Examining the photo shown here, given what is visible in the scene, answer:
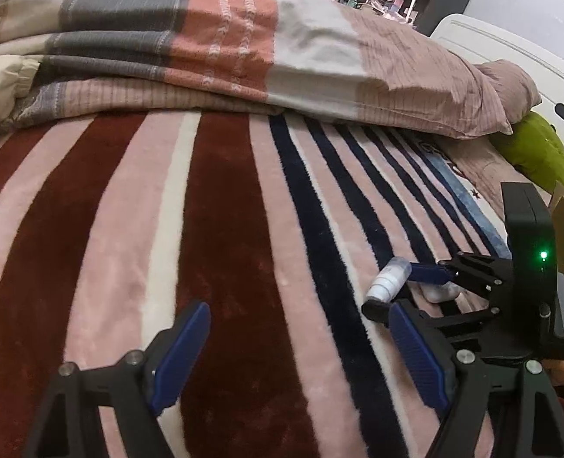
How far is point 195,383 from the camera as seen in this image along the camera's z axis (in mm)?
128

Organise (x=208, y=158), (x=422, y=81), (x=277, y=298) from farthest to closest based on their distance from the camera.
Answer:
(x=422, y=81)
(x=208, y=158)
(x=277, y=298)

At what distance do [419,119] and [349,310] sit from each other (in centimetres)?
45.3

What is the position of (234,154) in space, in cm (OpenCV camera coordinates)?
(-5.6, -8.7, 30.1)

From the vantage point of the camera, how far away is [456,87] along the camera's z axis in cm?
44.3

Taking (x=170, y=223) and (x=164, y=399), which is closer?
(x=164, y=399)

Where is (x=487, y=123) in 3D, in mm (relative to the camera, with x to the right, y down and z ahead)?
(472, -250, 448)

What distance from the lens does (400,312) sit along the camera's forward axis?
10.3cm

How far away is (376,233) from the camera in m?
0.279

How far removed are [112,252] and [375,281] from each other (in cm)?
21.0

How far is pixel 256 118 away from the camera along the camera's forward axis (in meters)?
0.391

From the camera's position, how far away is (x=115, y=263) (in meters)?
0.162

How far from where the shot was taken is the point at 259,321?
0.559ft

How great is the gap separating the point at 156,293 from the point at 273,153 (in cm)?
23.2

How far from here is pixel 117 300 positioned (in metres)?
0.145

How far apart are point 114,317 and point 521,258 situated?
0.242 meters

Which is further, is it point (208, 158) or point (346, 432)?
point (208, 158)

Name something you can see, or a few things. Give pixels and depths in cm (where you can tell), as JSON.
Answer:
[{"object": "folded quilt", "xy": [236, 36], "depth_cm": 32.1}, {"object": "green cushion", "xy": [540, 149]}, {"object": "white headboard", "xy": [562, 80]}]
